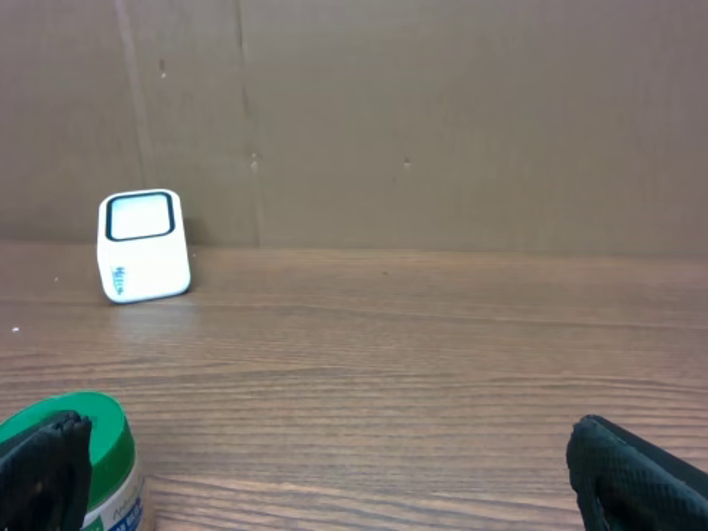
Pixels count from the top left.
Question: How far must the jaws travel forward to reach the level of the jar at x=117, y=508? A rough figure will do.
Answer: 9 cm

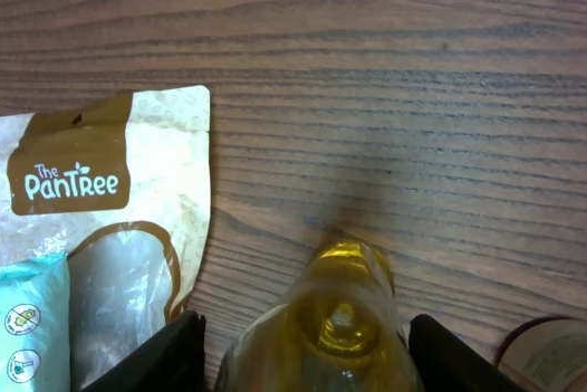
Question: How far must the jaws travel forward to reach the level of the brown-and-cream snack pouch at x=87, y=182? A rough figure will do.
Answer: 11 cm

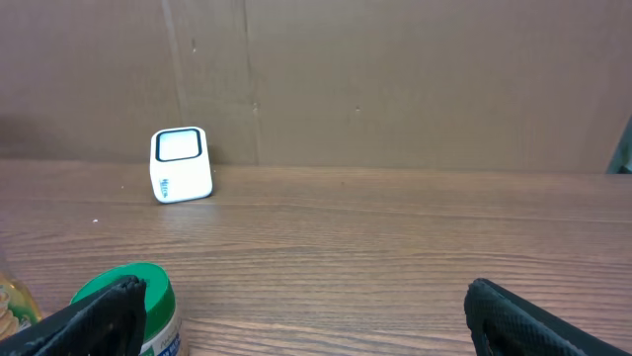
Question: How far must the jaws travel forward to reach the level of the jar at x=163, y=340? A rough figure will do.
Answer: 9 cm

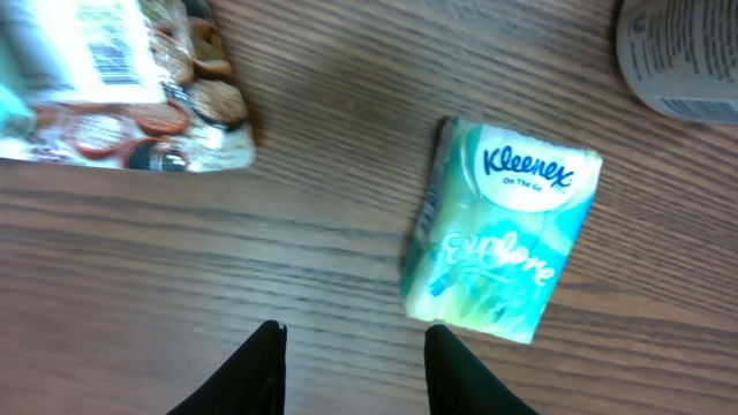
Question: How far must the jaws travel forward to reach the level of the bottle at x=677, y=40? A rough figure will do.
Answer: 4 cm

